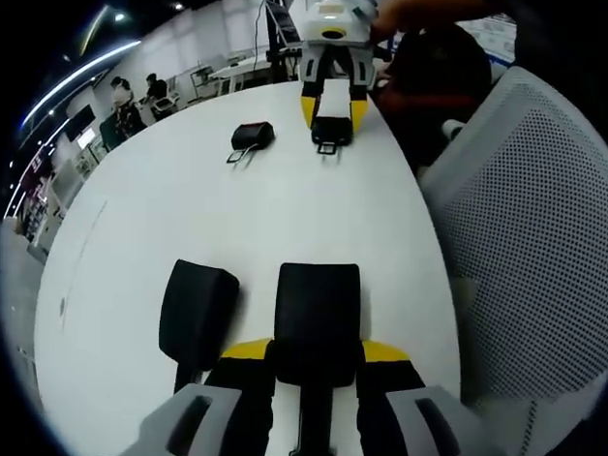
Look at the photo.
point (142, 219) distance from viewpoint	8.6 in.
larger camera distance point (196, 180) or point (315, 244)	Point (196, 180).
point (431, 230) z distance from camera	6.2 in.
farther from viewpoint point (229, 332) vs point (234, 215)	Point (234, 215).
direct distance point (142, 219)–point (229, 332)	8.3 in.
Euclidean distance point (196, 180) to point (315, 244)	7.4 in.
